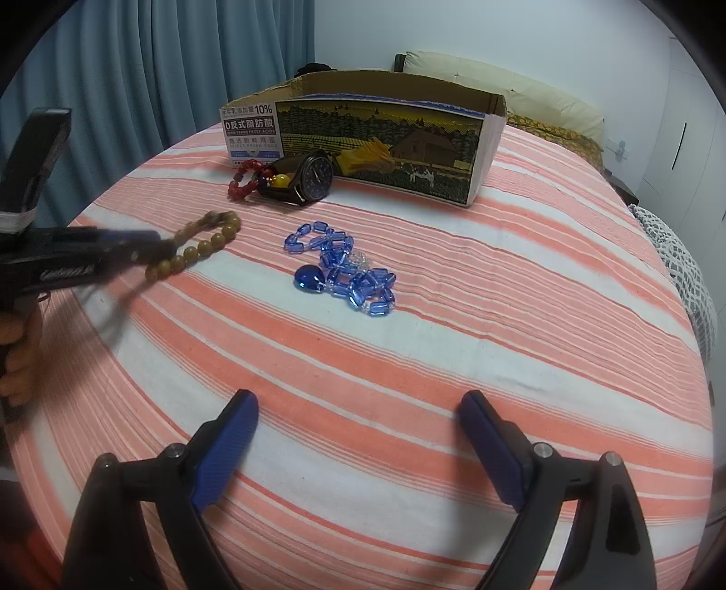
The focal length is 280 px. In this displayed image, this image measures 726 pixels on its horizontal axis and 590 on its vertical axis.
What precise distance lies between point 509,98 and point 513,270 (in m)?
2.199

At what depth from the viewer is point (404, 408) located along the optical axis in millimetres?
115

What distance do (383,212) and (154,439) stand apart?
0.212 meters

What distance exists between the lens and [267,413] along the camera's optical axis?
4.44 inches

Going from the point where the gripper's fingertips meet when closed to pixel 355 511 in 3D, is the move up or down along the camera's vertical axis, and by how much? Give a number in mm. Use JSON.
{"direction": "down", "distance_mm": 39}

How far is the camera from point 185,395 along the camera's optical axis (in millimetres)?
115

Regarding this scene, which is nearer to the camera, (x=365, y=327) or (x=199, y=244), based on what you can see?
(x=365, y=327)

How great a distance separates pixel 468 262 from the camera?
17.1 centimetres

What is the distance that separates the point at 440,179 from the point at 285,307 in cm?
16.4

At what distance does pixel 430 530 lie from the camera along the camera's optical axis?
0.081 metres

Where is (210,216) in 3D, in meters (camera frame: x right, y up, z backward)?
(-0.125, 0.084, -0.205)

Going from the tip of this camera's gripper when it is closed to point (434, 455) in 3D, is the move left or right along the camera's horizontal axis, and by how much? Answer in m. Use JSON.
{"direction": "right", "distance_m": 0.030}

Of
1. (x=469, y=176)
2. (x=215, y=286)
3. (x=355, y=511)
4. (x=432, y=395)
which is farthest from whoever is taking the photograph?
(x=469, y=176)

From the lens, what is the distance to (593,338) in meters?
0.132

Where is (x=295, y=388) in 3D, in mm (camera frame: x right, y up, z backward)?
(-28, -33, -120)

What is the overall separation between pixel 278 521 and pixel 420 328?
11.2 cm

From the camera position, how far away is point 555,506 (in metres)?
0.043

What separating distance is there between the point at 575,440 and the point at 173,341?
22.2 cm

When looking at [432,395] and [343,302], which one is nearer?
[432,395]

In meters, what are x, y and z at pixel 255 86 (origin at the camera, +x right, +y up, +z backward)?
(-0.659, 1.473, -1.259)

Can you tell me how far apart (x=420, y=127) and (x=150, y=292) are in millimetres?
235

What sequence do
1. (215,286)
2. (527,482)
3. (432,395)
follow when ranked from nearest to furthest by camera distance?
(527,482) < (432,395) < (215,286)

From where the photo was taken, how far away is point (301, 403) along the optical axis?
0.116 metres

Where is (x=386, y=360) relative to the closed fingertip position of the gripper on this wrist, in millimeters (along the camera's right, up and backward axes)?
(13, 15, 0)

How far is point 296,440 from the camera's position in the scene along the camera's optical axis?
0.106 meters

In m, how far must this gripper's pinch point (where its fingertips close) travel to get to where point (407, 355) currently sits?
0.028

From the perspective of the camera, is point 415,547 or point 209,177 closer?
point 415,547
